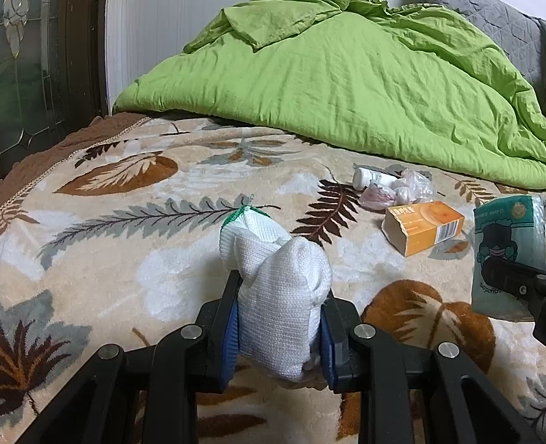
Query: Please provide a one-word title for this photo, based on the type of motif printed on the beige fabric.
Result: Leaves
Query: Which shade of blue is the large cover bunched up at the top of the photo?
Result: The large cover at the top of the photo is not blue; it is bright green.
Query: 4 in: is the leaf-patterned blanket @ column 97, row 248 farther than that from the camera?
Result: yes
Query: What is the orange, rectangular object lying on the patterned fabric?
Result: It is a small orange box.
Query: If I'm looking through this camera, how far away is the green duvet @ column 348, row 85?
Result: roughly 19.1 in
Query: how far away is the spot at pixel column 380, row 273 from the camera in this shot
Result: roughly 8.9 in
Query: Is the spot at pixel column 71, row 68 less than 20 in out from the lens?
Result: no
